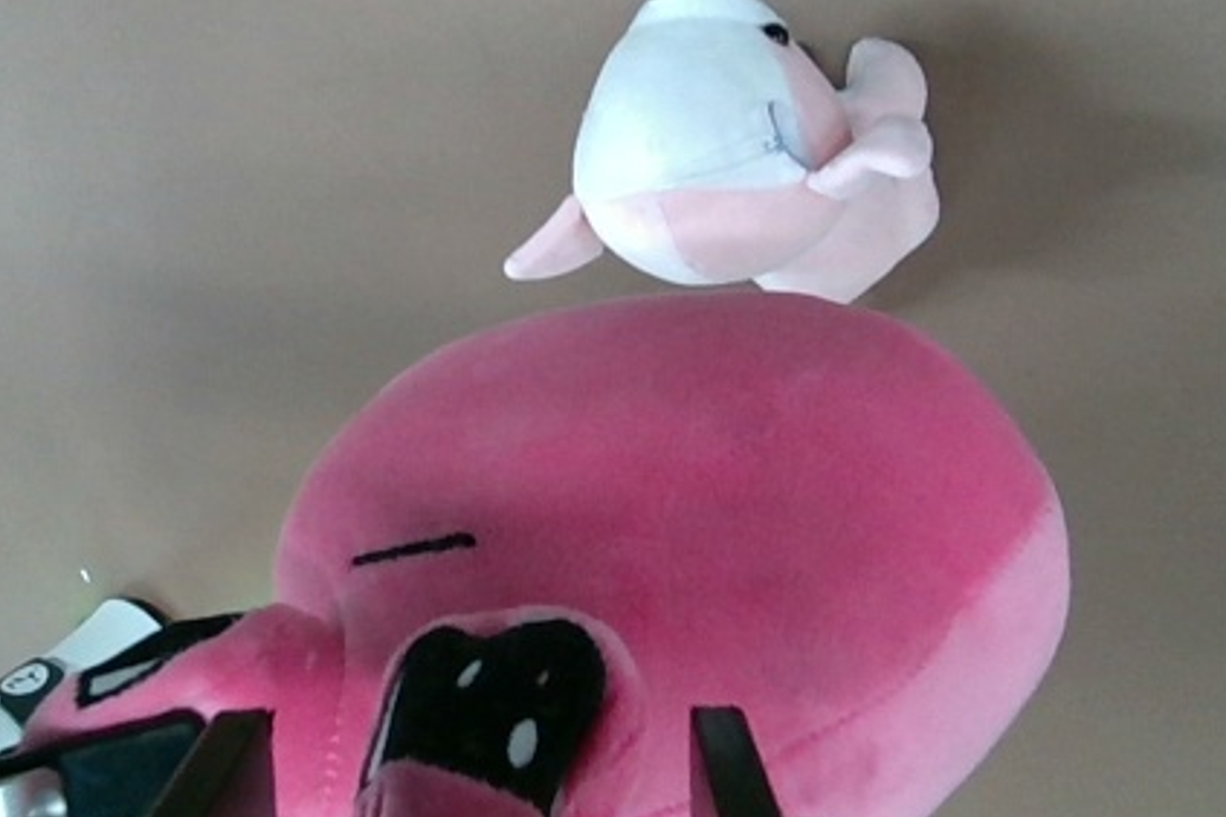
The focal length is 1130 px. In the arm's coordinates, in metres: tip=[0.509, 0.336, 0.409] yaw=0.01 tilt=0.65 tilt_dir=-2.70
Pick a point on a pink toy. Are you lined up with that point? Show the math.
Pink toy: at (613, 517)
Spot straight below the gripper: (478, 754)
Offset right in the image ≈ -0.005 m (measured parallel to the ground, though from here the point appears right of the landing spot)
Offset up in the image ≈ 0.017 m
Image right, in the arm's axes = (cos(yaw), sin(yaw)) = (cos(0.01), sin(0.01)) = (1.000, 0.010)
Image up, in the arm's axes = (-sin(yaw), cos(yaw)) = (-0.010, 1.000)
Move = offset right × image right + offset up × image up = -0.005 × (1.000, 0.010) + 0.017 × (-0.010, 1.000) = (-0.005, 0.017) m
Goal = tip + move = (0.509, 0.336) + (-0.005, 0.017) = (0.504, 0.353) m
Distance to move = √((-0.005)² + 0.017²) = 0.018 m
Lined up (within 0.02 m)? 0.018 < 0.02, so yes
